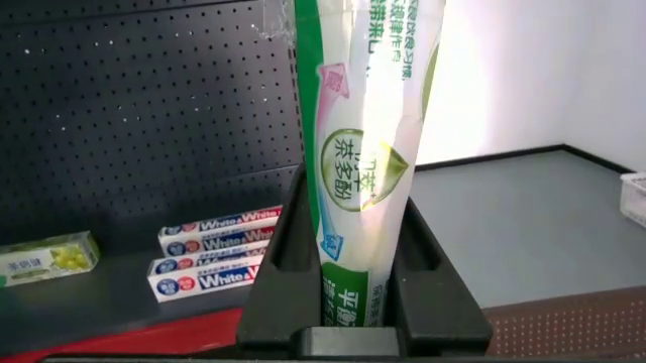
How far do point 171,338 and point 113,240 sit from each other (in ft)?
0.978

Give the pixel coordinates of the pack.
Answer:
(364, 101)

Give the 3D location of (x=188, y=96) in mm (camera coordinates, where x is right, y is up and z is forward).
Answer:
(-233, 146, 571)

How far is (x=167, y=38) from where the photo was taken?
529mm

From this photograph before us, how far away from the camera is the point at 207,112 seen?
1.929 feet

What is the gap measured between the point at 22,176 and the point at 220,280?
44.0 centimetres

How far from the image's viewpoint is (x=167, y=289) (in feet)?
1.462

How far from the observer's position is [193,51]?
0.543 m

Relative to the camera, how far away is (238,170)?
64.1 centimetres

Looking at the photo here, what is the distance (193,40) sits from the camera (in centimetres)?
53.7

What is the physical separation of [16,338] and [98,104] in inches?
14.24

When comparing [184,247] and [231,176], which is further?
[231,176]

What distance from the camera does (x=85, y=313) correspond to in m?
0.465

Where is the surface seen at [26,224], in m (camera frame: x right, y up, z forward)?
(-0.562, -0.085, 0.620)

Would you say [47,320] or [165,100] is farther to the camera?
[165,100]

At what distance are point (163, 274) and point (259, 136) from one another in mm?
296

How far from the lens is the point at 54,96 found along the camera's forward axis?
534 millimetres
